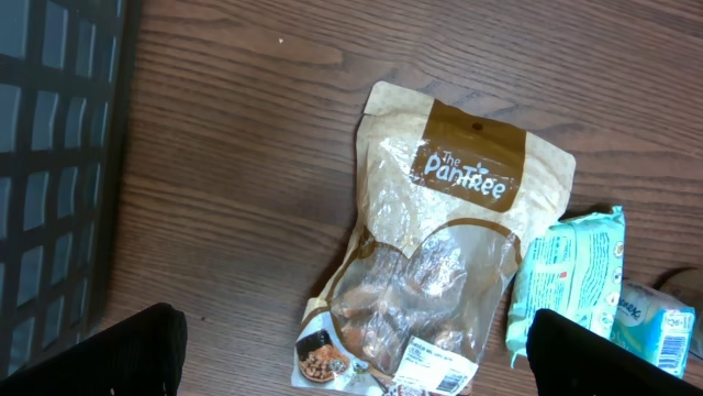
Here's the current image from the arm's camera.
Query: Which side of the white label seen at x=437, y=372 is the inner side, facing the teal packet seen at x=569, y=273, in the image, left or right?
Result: Right.
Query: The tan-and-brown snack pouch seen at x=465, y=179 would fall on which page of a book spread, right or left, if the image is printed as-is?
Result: Right.
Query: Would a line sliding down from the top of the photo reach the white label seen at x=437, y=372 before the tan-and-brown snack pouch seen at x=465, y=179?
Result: No.
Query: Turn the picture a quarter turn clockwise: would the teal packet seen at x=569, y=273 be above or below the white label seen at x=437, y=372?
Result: Below.
